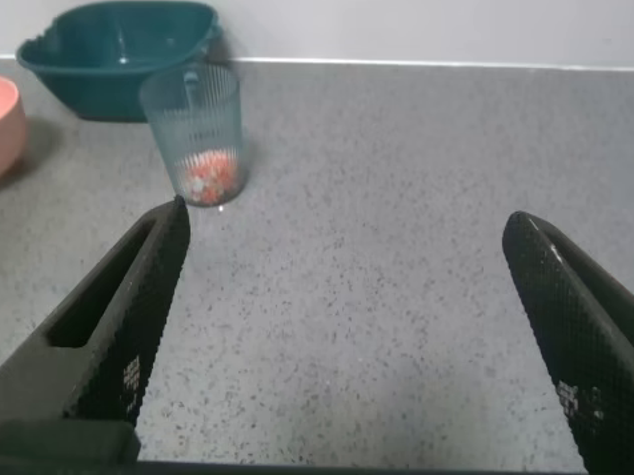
Q1. To keep a napkin apart from the basin at (120, 56), which side of the photo, left or right, should it be placed on?
A1. right

Q2. After a left-right mirror of this image, would the cup sit in the right or left half?
A2. right

Q3. Scanning the photo from its left edge to its right, does the centre come after or before the cup?
A3. after

